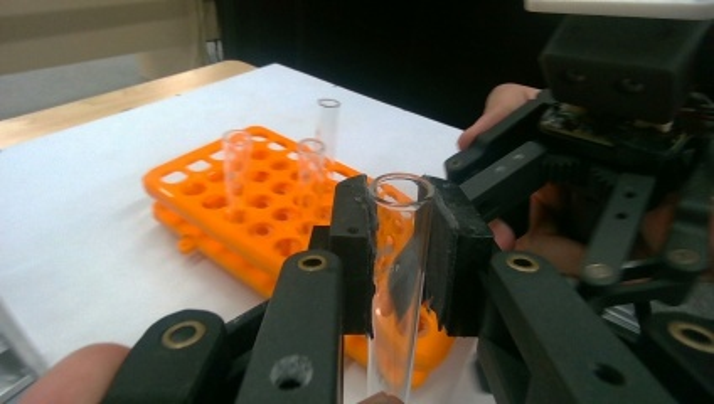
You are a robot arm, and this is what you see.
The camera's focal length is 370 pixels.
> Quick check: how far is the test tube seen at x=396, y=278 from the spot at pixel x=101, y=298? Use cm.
Going straight from the test tube seen at x=396, y=278 to the spot at pixel x=101, y=298 covers 23.8 centimeters.
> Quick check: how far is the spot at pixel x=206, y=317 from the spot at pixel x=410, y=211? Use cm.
Going straight from the spot at pixel x=206, y=317 to the spot at pixel x=410, y=211 covers 4.8 centimeters.
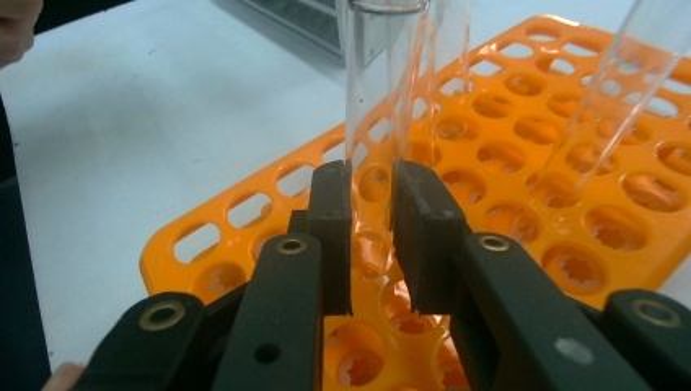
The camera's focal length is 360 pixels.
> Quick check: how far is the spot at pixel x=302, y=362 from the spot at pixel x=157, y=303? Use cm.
Going straight from the spot at pixel x=302, y=362 to the spot at pixel x=157, y=303 covers 3.1 centimeters.
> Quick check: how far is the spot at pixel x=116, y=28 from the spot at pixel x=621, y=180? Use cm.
Going straight from the spot at pixel x=116, y=28 to the spot at pixel x=621, y=180 covers 46.7 centimeters.
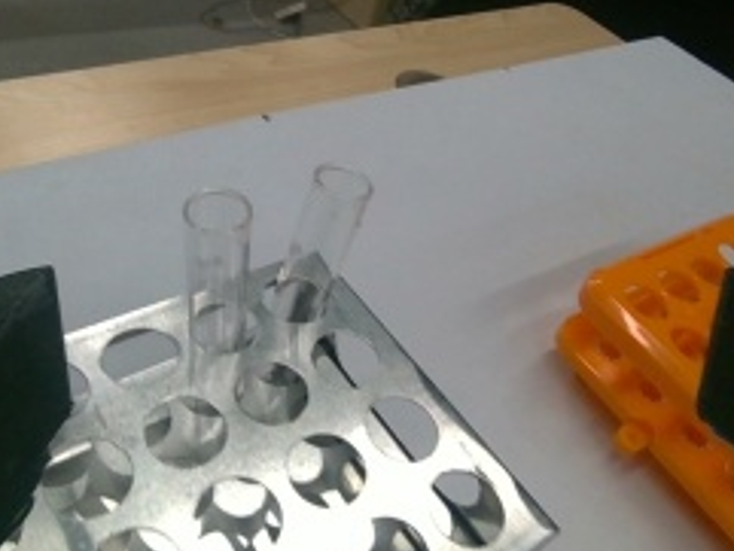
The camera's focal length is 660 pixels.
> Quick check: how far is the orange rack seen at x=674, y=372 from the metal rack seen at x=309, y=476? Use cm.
Going straight from the orange rack seen at x=674, y=372 to the metal rack seen at x=309, y=476 covers 15.2 centimeters.
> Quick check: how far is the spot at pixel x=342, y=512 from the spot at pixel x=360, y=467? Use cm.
Going straight from the spot at pixel x=342, y=512 to the spot at pixel x=360, y=467 covers 1.3 centimeters.
